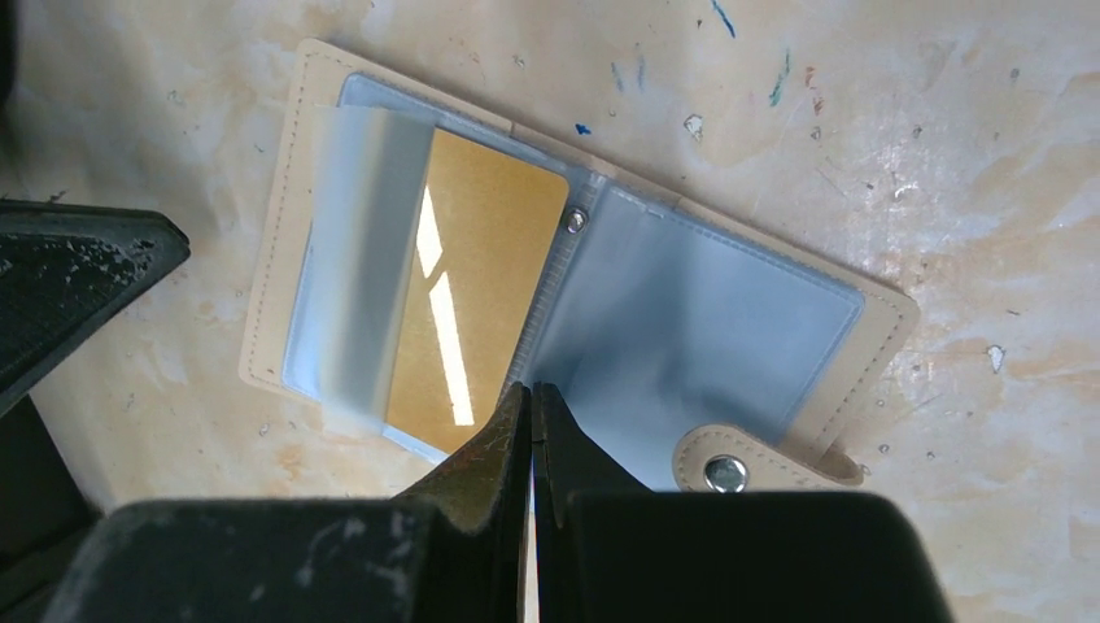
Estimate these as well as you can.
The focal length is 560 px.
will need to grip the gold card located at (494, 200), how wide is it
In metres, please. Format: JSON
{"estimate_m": 0.032}
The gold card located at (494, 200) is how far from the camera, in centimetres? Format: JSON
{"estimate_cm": 13.6}
